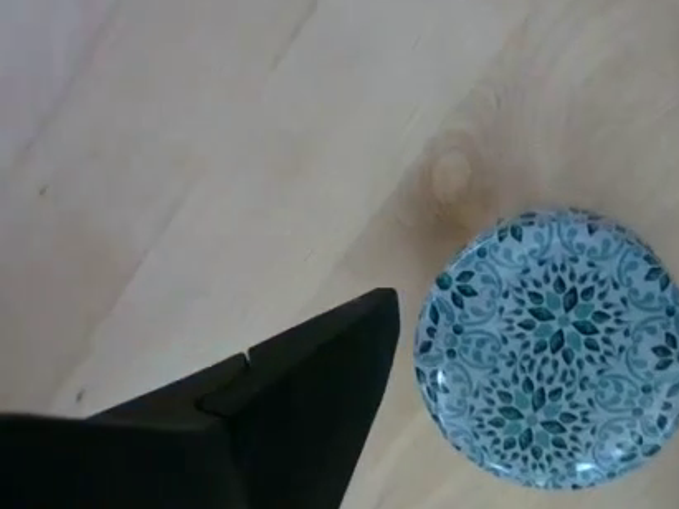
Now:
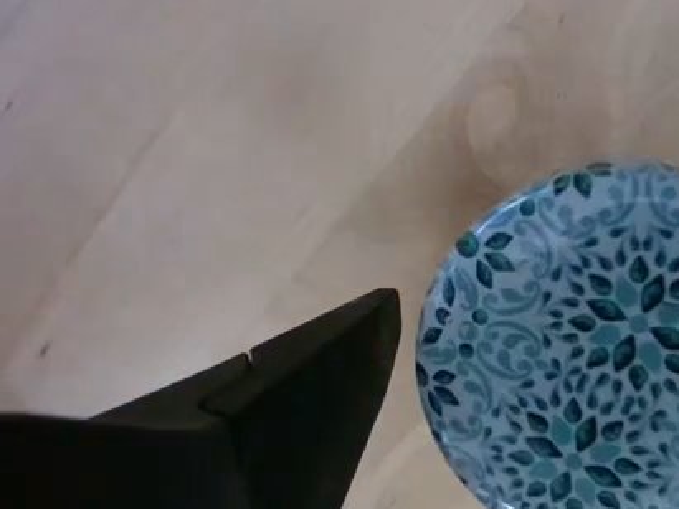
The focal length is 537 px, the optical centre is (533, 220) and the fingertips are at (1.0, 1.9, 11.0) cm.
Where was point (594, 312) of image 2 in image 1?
[534, 316]
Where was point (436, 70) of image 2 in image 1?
[407, 143]
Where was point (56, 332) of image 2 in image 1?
[93, 376]
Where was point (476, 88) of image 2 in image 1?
[438, 154]
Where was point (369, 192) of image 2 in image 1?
[360, 239]
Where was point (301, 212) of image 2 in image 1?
[307, 258]
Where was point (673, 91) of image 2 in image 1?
[583, 148]
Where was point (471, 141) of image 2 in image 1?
[437, 194]
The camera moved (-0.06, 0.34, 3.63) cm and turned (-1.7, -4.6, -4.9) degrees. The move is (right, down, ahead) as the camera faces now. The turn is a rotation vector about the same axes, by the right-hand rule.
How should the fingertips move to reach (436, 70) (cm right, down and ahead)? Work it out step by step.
Same point in image 1: (407, 143)
Lens distortion: small
Without the rotation = (407, 143) rotated by (1.7, 4.6, 4.9) degrees = (459, 119)
Parallax in y = 119 - 70 = 49 px
Pixels from centre = 119 - 220 = -101 px
Depth = (focal length × move down - pixels from centre × move ahead) / parallax = (537 × 0.34 - (-101) × 3.63) / 49 = (182.58 - (-366.63)) / 49 = 549.21 / 49 = 11.2 cm
Right of the camera = (x - centre x) × depth / focal length = (436 - 533) × 11.2 / 537 = -2.0 cm
Down from the camera = (y - centre y) × depth / focal length = (70 - 220) × 11.2 / 537 = -3.1 cm
From the fingertips = (right, down, depth) - fingertips = (-2.0, -3.1, 11.2) - (1.0, 1.9, 11.0) = (-3.0, -5.0, 0.2) cm
Between the fingers? no
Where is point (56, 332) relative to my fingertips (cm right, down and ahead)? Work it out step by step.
Same point in image 1: (93, 376)
Lens distortion: small
Without the rotation = (93, 376) rotated by (1.7, 4.6, 4.9) degrees = (153, 316)
Parallax in x = 153 - 56 = 97 px
Pixels from centre = 153 - 533 = -380 px
Depth = (focal length × move right - pixels from centre × move ahead) / parallax = (537 × (-0.06) - (-380) × 3.63) / 97 = (-32.22 - (-1379.4)) / 97 = 1347.18 / 97 = 13.9 cm
Right of the camera ≈ -12.5 cm
Down from the camera ≈ 3.0 cm
From the fingertips = (right, down, depth) - fingertips = (-12.5, 3.0, 13.9) - (1.0, 1.9, 11.0) = (-13.5, 1.1, 2.9) cm
Between the fingers? no
